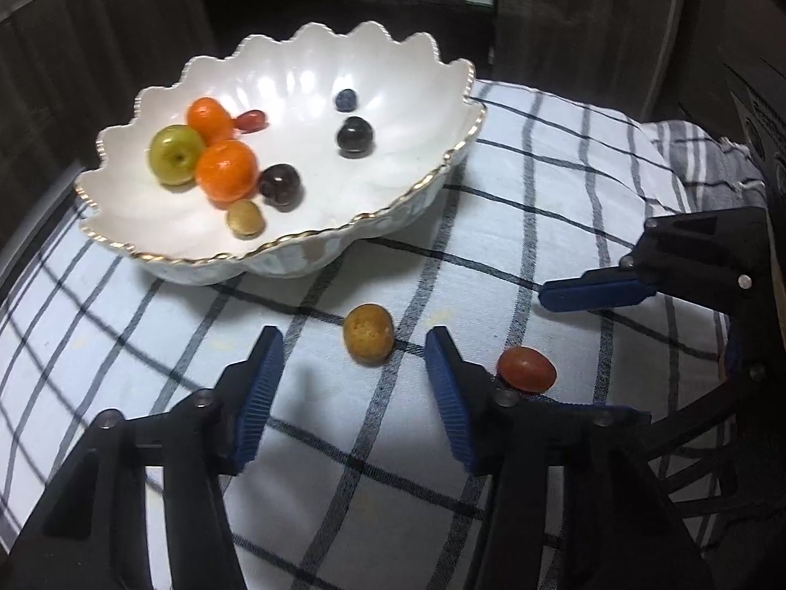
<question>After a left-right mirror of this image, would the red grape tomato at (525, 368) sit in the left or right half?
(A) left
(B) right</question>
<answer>A</answer>
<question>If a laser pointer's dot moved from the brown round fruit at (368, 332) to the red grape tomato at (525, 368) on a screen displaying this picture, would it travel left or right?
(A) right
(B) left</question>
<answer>A</answer>
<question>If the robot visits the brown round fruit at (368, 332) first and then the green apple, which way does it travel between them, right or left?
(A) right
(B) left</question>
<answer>B</answer>
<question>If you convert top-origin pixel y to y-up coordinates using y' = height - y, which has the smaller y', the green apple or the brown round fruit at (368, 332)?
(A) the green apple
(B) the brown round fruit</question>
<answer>B</answer>
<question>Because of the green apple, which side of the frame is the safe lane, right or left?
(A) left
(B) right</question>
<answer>B</answer>
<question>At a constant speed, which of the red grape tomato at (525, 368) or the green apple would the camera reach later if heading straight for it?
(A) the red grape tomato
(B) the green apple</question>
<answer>B</answer>
